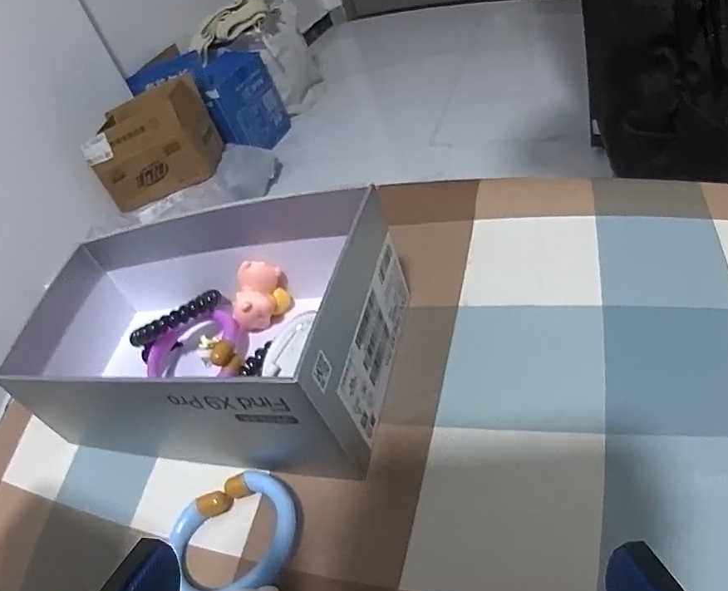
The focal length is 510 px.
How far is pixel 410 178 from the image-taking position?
1.089 m

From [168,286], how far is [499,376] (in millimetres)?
186

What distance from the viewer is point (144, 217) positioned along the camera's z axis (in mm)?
1085

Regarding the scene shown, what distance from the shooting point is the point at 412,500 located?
0.165m

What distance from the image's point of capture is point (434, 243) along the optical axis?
259mm

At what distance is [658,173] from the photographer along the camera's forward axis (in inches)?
15.31

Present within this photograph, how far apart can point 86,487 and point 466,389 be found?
0.189 meters

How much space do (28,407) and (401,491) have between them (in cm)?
19.0

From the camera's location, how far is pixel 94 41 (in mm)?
1079

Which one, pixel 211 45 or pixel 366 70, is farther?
pixel 366 70

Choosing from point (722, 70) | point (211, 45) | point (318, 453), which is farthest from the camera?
point (211, 45)

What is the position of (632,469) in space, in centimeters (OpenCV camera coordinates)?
(8.9, 5.5, 14.6)

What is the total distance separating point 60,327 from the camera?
0.245 m

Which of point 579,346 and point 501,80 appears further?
point 501,80

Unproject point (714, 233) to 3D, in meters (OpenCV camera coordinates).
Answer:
(0.168, -0.039, 0.207)

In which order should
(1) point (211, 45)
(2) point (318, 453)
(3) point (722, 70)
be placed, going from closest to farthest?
(2) point (318, 453) → (3) point (722, 70) → (1) point (211, 45)

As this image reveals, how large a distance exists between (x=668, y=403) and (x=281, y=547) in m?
0.146

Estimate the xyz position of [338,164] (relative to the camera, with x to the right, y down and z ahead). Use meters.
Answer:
(-0.063, -0.322, 1.224)

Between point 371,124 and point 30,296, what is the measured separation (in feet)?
3.093

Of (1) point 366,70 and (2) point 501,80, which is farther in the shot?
(1) point 366,70

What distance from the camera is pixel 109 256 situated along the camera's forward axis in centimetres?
26.6

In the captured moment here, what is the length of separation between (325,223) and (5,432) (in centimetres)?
25.0

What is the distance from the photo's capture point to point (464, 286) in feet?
0.758
